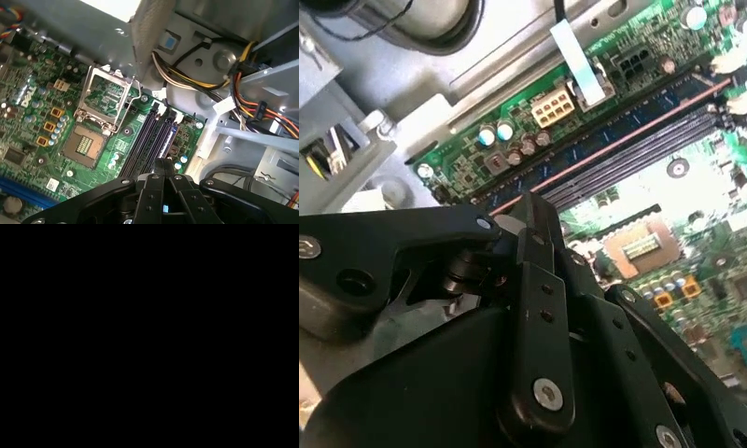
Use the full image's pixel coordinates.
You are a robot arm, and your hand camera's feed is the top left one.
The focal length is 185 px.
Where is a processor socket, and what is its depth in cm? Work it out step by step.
Location: (86, 145)
Endpoints: (68, 138), (99, 153)
Size in pixels = sqrt((99 - 68)**2 + (153 - 138)**2) = 34 px
Real size ~ 4.0 cm
Distance from the camera = focal length * real size / size in pixels = 185 * 4.0 / 34 = 21.8 cm
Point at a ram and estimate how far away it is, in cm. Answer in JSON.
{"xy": [168, 135], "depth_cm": 21.0}
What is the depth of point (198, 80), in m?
0.227
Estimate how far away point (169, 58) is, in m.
0.227
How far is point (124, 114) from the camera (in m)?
0.204
